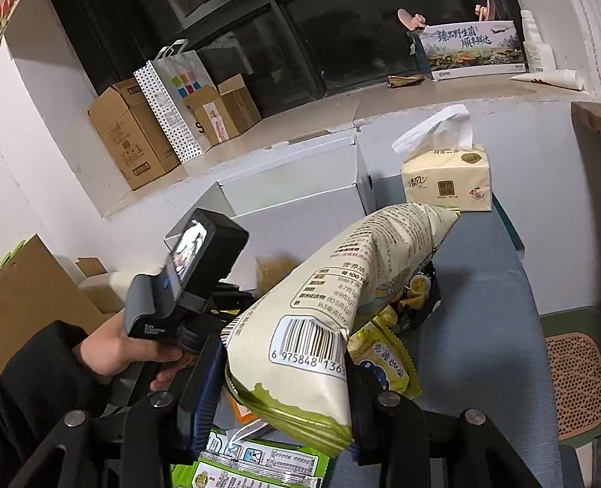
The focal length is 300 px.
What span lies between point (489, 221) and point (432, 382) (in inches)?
10.03

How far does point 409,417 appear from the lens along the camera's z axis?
64 millimetres

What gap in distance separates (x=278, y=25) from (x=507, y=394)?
118.5cm

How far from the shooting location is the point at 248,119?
100.8cm

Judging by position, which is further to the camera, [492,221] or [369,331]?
[492,221]

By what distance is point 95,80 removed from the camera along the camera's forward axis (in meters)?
0.91

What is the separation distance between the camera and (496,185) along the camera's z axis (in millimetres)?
500

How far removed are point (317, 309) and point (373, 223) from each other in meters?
0.08

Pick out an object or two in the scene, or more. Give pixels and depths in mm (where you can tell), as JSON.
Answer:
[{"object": "white box", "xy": [292, 194]}, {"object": "green pack", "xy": [254, 478], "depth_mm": 184}, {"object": "tissue pack", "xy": [447, 179], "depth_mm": 374}]

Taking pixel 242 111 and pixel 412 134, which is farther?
pixel 242 111

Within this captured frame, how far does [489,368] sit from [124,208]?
101.0 cm

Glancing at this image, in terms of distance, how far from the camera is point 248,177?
0.55 metres

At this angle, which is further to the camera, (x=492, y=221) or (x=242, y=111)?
(x=242, y=111)

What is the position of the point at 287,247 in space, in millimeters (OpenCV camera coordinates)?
(-16, 4, 370)

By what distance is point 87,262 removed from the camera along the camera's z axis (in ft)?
3.76

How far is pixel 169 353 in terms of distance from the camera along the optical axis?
21.9 centimetres

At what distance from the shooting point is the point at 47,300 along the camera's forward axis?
68.2 cm

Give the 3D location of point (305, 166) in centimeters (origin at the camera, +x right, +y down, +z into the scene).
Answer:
(1.1, -13.8, 51.6)
